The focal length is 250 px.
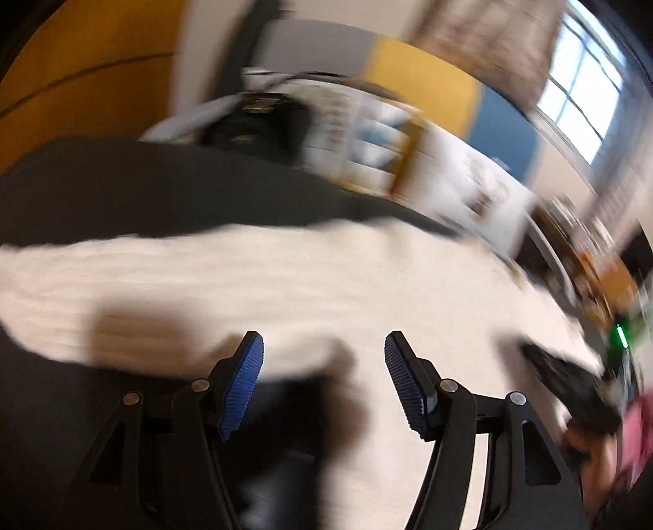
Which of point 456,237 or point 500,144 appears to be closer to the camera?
point 456,237

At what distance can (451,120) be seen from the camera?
643mm

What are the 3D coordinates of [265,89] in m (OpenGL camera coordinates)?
(-0.159, 0.520, -0.567)

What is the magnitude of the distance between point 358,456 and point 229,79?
1.027m

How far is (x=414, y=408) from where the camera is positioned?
0.240 feet

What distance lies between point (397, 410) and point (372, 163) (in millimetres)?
668

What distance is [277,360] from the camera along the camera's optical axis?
0.122m

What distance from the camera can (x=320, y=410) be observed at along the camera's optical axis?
0.112m

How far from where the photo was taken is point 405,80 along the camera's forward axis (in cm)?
59.9

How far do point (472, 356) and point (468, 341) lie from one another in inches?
0.57

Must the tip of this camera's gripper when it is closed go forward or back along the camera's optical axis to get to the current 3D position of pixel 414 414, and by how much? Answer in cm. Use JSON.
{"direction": "back", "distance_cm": 5.7}

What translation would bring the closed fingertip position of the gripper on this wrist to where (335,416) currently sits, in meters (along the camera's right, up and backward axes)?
(0.007, -0.037, 0.019)

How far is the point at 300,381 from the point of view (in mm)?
119

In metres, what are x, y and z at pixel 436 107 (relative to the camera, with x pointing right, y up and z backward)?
(0.373, 0.539, -0.628)

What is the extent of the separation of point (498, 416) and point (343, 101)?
0.730m

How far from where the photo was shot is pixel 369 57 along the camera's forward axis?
0.575m

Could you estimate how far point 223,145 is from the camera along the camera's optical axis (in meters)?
0.585

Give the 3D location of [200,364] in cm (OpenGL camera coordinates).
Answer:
(-5.8, -4.4, -10.6)

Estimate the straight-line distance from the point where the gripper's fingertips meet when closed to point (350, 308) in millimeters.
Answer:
31

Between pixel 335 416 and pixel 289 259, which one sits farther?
pixel 289 259

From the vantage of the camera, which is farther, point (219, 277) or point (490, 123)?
point (490, 123)

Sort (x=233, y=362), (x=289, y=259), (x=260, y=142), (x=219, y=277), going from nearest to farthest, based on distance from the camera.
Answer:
(x=233, y=362)
(x=219, y=277)
(x=289, y=259)
(x=260, y=142)

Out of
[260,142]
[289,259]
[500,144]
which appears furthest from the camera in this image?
[500,144]

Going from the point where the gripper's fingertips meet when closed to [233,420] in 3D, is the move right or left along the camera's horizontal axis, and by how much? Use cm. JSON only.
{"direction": "left", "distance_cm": 2.8}

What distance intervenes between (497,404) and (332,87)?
2.502 ft

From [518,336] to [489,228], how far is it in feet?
2.073

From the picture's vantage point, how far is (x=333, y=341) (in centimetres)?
13.4
